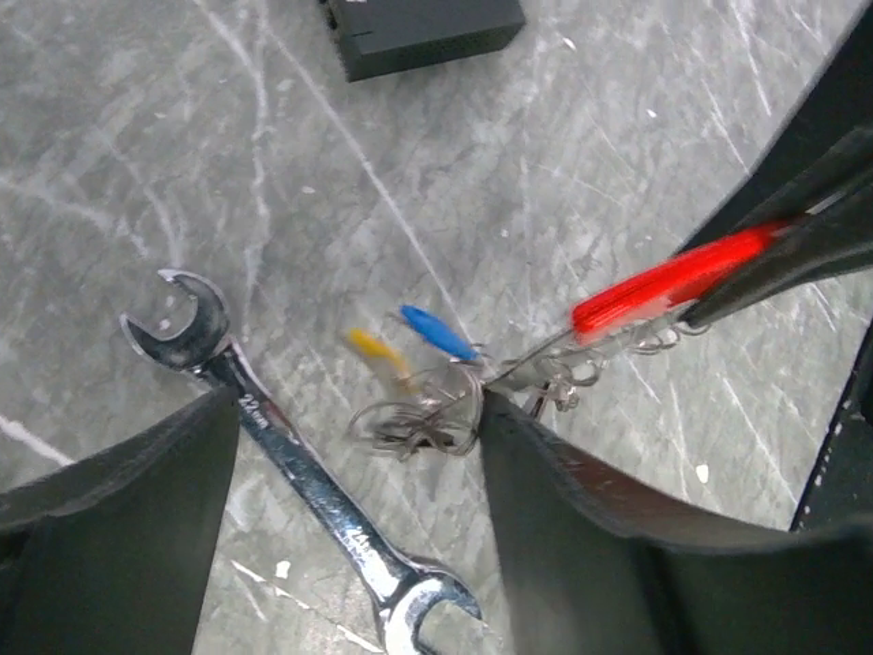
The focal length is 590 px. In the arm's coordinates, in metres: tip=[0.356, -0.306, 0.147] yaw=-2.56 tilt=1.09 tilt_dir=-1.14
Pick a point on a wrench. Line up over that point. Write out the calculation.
Wrench: at (413, 583)
Where the gripper would land: (288, 415)
Gap right in the image ~ 0.063 m
Gap up in the image ~ -0.077 m
Image right, in the arm's axes = (cos(yaw), sin(yaw)) = (cos(-2.56), sin(-2.56)) = (-0.836, -0.549)
Image up, in the arm's axes = (-sin(yaw), cos(yaw)) = (0.549, -0.836)
Move = gap right * image right + gap up * image up = 0.063 * (-0.836, -0.549) + (-0.077) * (0.549, -0.836) = (-0.095, 0.030) m
Goal = tip + move = (0.356, -0.306) + (-0.095, 0.030) = (0.261, -0.276) m
Distance to move = sqrt((-0.095)**2 + 0.030**2) = 0.100 m
Lined up before the move (within 0.02 m)? 0.100 >= 0.02, so no
